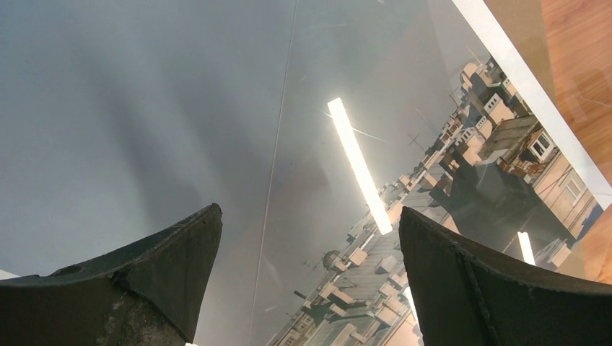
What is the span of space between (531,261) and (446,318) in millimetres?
213

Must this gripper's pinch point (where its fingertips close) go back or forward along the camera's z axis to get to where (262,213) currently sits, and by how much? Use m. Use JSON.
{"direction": "forward", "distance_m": 0.039}

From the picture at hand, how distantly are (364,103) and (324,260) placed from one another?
0.10 metres

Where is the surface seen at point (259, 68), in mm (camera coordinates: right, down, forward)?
(-29, -59, 171)

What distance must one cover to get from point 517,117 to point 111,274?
0.835ft

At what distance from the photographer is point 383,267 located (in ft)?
0.72

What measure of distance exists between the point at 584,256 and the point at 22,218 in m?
0.41

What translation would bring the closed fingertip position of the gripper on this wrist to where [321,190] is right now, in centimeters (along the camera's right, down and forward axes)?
(0.7, -0.9, 4.7)

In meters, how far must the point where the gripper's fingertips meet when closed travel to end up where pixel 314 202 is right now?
0.05

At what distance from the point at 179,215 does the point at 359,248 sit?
0.381 ft

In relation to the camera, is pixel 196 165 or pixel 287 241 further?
pixel 287 241

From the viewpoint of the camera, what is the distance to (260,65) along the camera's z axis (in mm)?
171

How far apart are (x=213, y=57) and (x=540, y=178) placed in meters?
0.25

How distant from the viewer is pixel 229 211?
183 millimetres

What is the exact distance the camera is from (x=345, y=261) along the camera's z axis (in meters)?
0.21

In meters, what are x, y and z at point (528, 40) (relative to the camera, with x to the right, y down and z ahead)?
(0.149, -0.094, 0.213)

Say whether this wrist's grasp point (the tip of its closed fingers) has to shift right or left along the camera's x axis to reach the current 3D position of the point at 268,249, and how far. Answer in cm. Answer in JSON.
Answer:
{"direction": "left", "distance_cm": 2.6}

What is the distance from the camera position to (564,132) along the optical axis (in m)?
0.24

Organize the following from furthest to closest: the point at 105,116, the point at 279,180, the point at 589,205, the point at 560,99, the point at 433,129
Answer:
the point at 589,205 > the point at 560,99 > the point at 433,129 > the point at 279,180 > the point at 105,116

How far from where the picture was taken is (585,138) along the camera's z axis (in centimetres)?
24.9

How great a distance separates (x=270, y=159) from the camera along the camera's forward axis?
0.18 m

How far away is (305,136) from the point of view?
0.19 meters

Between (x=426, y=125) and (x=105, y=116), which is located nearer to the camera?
(x=105, y=116)

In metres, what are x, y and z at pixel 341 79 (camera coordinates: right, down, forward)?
(0.018, -0.057, 0.185)

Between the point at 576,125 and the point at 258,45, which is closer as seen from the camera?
the point at 258,45

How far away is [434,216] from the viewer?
0.22m

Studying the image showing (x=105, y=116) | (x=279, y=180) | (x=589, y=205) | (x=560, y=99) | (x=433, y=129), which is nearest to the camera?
(x=105, y=116)
